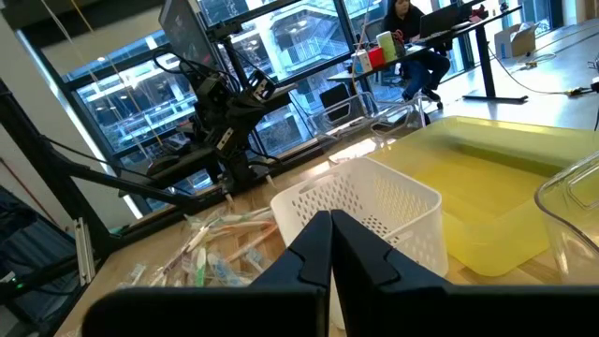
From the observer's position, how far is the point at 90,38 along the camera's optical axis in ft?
10.049

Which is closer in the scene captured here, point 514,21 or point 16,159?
point 16,159

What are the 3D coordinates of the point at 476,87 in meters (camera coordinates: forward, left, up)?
(3.427, -1.927, 0.918)

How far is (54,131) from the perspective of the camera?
3046mm

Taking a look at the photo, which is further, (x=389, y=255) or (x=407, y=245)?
(x=407, y=245)

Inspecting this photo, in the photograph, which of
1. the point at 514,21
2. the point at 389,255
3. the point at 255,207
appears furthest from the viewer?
the point at 514,21

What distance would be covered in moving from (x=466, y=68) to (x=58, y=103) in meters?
4.605

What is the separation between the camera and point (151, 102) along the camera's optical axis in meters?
3.355

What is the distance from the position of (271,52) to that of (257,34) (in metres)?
0.258

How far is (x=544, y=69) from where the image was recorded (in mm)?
3162

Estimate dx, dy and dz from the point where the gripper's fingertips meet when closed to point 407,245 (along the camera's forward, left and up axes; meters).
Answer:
(0.152, -0.076, -0.048)

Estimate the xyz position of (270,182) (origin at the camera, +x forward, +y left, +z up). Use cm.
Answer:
(72.4, 8.5, -3.2)

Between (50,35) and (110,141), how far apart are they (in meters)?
1.145

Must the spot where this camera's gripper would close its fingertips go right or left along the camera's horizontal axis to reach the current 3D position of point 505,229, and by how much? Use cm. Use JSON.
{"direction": "right", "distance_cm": 15.5}

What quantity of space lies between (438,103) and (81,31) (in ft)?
12.490

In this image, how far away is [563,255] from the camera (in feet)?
0.768

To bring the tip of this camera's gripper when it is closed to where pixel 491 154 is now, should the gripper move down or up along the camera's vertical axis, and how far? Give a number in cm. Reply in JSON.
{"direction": "up", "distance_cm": 3.9}

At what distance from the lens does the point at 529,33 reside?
11.948 feet

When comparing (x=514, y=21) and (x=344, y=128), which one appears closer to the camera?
(x=344, y=128)

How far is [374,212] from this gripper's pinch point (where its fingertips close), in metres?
0.335

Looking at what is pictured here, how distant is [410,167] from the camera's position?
1.647ft

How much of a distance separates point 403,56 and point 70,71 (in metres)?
3.262

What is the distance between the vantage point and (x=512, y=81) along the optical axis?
3.191m

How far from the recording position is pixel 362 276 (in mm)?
67

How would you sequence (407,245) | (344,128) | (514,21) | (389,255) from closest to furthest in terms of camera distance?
1. (389,255)
2. (407,245)
3. (344,128)
4. (514,21)

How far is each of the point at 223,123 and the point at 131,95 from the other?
3.253m

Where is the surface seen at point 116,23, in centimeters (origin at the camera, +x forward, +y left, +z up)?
(308.6, 195.0, 148.2)
